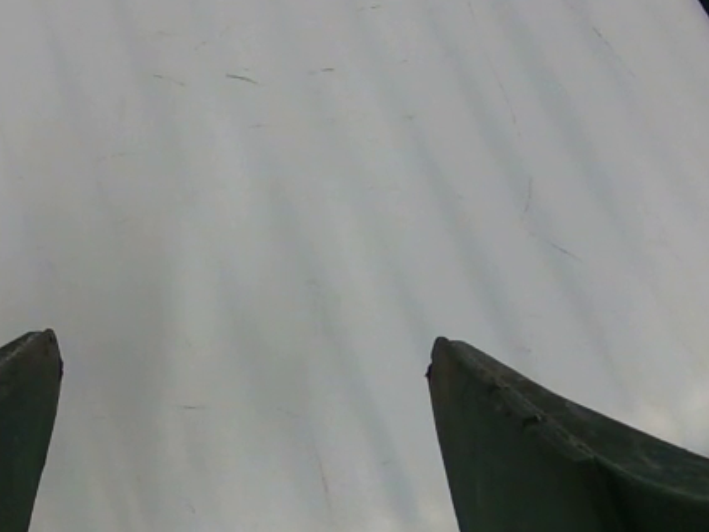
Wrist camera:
Prompt: What distance is the spot at pixel (x=212, y=401) from the camera at? I need it in meters. Reply in plain English.
Response: In camera coordinates, the spot at pixel (x=212, y=401) has a depth of 0.256 m.

Prompt: What's the camera depth reading for the spot at pixel (x=306, y=89)? I need it in meters. Reply in plain English.
Response: The distance between the camera and the spot at pixel (x=306, y=89) comes out to 0.293 m.

Prompt: The spot at pixel (x=659, y=104) — depth? I need it in meters. Reply in plain English.
Response: The estimated depth of the spot at pixel (x=659, y=104) from the camera is 0.317 m.

